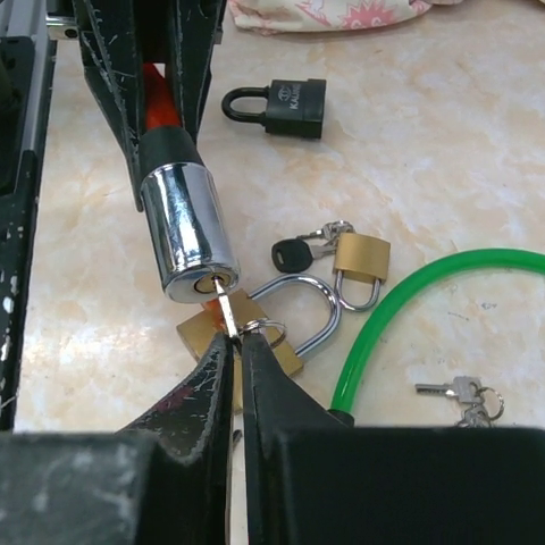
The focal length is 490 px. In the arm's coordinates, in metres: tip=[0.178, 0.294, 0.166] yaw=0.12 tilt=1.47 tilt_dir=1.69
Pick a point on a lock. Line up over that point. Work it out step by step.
Lock: pixel (198, 329)
Going straight down, the gripper lands at: (234, 468)
Gap right in the image ≈ -0.025 m
Gap up in the image ≈ 0.079 m
Image right, in the arm's axes = (cos(yaw), sin(yaw)) = (cos(0.12), sin(0.12)) = (0.993, 0.120)
Image up, in the arm's axes = (-sin(yaw), cos(yaw)) = (-0.120, 0.993)
Move = gap right * image right + gap up * image up = -0.025 * (0.993, 0.120) + 0.079 * (-0.120, 0.993) = (-0.034, 0.075) m
Goal = tip + move = (0.178, 0.294) + (-0.034, 0.075) = (0.144, 0.369) m
Distance to move = sqrt((-0.034)^2 + 0.075^2) = 0.082 m
Lined up to begin with (within 0.02 m)? 0.082 >= 0.02, so no
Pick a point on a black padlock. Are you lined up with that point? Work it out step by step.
Black padlock: pixel (291, 118)
Going straight down, the gripper lands at: (234, 468)
Gap right in the image ≈ 0.039 m
Gap up in the image ≈ 0.264 m
Image right, in the arm's axes = (cos(yaw), sin(yaw)) = (cos(0.12), sin(0.12)) = (0.993, 0.120)
Image up, in the arm's axes = (-sin(yaw), cos(yaw)) = (-0.120, 0.993)
Move = gap right * image right + gap up * image up = 0.039 * (0.993, 0.120) + 0.264 * (-0.120, 0.993) = (0.007, 0.267) m
Goal = tip + move = (0.178, 0.294) + (0.007, 0.267) = (0.185, 0.561) m
Distance to move = sqrt(0.007^2 + 0.267^2) = 0.267 m
Lined up (within 0.02 m)? 0.267 >= 0.02, so no
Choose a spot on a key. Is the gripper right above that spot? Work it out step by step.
Key: pixel (462, 388)
Going straight down, the gripper lands at: (234, 468)
Gap right in the image ≈ 0.137 m
Gap up in the image ≈ 0.045 m
Image right, in the arm's axes = (cos(yaw), sin(yaw)) = (cos(0.12), sin(0.12)) = (0.993, 0.120)
Image up, in the arm's axes = (-sin(yaw), cos(yaw)) = (-0.120, 0.993)
Move = gap right * image right + gap up * image up = 0.137 * (0.993, 0.120) + 0.045 * (-0.120, 0.993) = (0.131, 0.061) m
Goal = tip + move = (0.178, 0.294) + (0.131, 0.061) = (0.309, 0.355) m
Distance to move = sqrt(0.131^2 + 0.061^2) = 0.145 m
Lined up (within 0.02 m)? 0.145 >= 0.02, so no
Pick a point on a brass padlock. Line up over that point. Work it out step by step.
Brass padlock: pixel (361, 261)
Going straight down, the gripper lands at: (234, 468)
Gap right in the image ≈ 0.083 m
Gap up in the image ≈ 0.132 m
Image right, in the arm's axes = (cos(yaw), sin(yaw)) = (cos(0.12), sin(0.12)) = (0.993, 0.120)
Image up, in the arm's axes = (-sin(yaw), cos(yaw)) = (-0.120, 0.993)
Move = gap right * image right + gap up * image up = 0.083 * (0.993, 0.120) + 0.132 * (-0.120, 0.993) = (0.067, 0.141) m
Goal = tip + move = (0.178, 0.294) + (0.067, 0.141) = (0.245, 0.435) m
Distance to move = sqrt(0.067^2 + 0.141^2) = 0.156 m
Lined up to begin with (within 0.02 m)? 0.156 >= 0.02, so no
